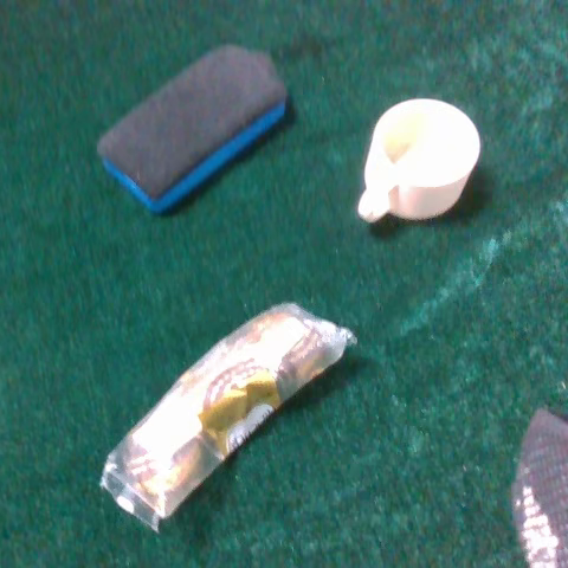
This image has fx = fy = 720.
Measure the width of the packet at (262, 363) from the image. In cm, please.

4.3

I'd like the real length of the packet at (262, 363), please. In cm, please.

12.8

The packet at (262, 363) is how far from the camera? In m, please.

0.339

